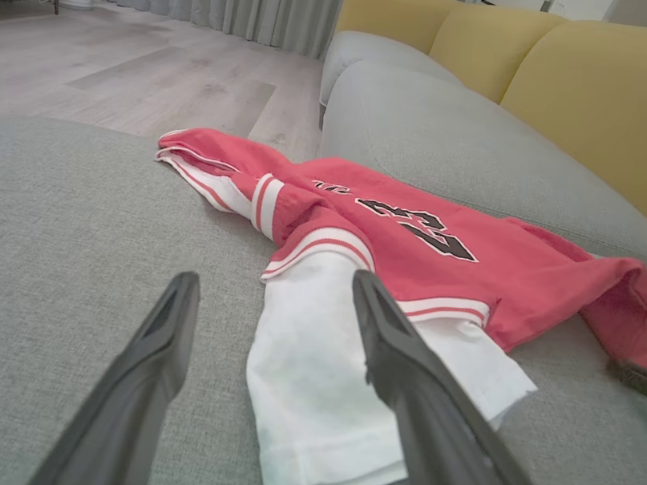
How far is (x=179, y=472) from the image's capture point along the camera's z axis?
5.09 inches

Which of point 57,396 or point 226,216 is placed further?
point 226,216

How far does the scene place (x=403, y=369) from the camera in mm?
79

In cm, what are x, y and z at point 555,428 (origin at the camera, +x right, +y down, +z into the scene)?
(11.3, 9.1, 20.0)

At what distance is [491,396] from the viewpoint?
174mm

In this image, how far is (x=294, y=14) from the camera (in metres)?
3.247

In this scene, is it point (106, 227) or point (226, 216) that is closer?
point (106, 227)

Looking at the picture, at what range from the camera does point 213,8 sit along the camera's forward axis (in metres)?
3.198

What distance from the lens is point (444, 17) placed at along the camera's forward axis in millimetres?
2471

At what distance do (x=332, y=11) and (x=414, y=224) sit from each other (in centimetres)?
345.0

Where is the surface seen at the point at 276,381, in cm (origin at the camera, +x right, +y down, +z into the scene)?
(-2.0, 5.8, 16.2)

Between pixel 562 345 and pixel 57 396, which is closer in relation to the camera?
pixel 57 396

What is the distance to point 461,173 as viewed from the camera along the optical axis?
620 millimetres

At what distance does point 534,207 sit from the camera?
2.016 ft

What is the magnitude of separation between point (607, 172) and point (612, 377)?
2.867ft

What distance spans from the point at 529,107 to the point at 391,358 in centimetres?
150.0

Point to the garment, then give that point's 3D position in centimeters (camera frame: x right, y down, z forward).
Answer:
(402,244), at (4.8, 0.1, 25.1)

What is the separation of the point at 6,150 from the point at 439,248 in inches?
13.52
